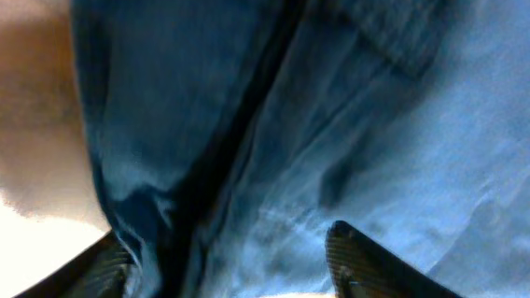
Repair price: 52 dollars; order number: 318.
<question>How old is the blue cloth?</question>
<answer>I can't tell how old the cloth is from the photo.</answer>
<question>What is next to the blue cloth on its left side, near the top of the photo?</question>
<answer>a brown surface</answer>
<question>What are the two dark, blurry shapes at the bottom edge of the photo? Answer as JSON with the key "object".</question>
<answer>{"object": "gripper fingers"}</answer>
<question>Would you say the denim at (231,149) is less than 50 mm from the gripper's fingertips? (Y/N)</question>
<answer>Y</answer>
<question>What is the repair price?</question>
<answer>The repair price is 52 dollars.</answer>
